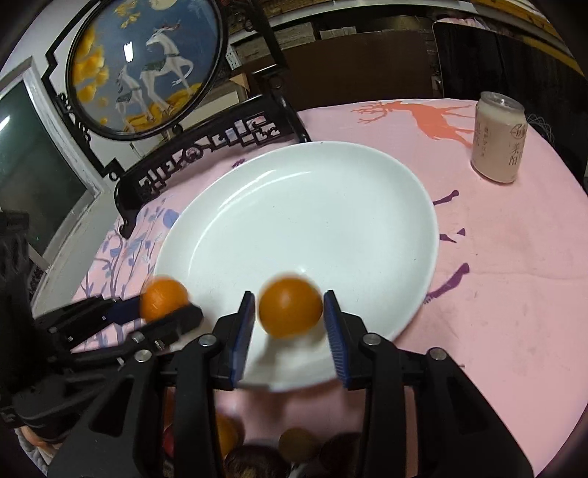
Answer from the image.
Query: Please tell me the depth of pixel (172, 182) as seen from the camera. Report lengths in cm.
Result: 41.0cm
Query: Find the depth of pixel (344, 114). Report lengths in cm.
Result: 35.2cm
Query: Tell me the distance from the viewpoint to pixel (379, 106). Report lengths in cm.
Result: 33.7cm
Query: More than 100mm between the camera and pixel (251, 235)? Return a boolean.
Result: True
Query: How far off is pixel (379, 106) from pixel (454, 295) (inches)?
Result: 14.0in
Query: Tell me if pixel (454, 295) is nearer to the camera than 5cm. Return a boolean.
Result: False
